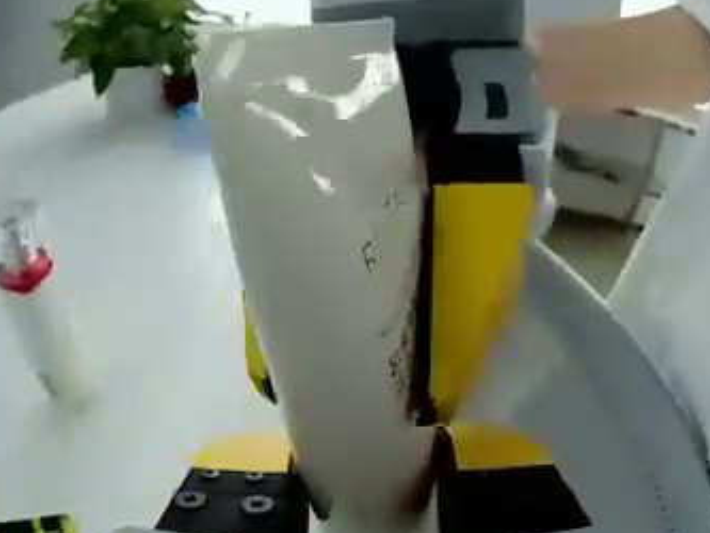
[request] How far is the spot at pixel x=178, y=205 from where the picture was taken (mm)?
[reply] About 585 mm from the camera.
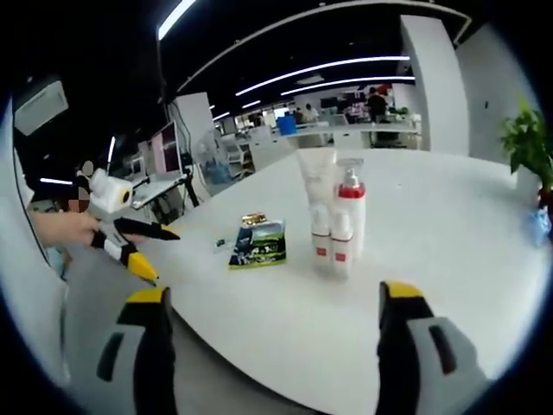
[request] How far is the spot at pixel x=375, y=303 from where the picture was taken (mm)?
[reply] About 193 mm from the camera.
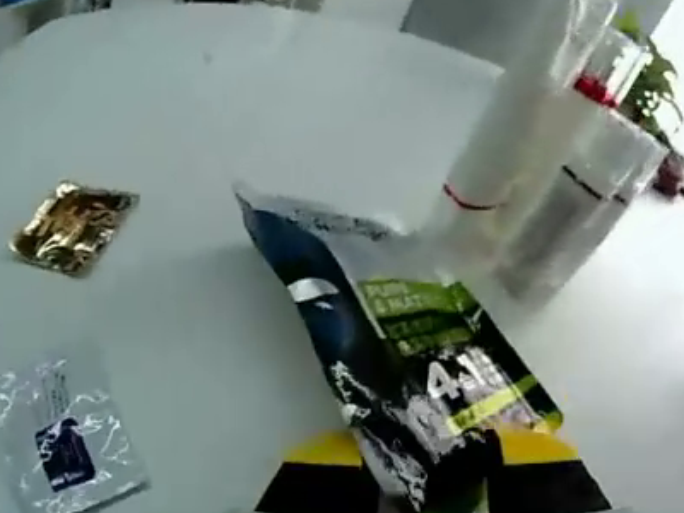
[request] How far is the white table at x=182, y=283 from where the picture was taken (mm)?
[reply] About 153 mm from the camera.
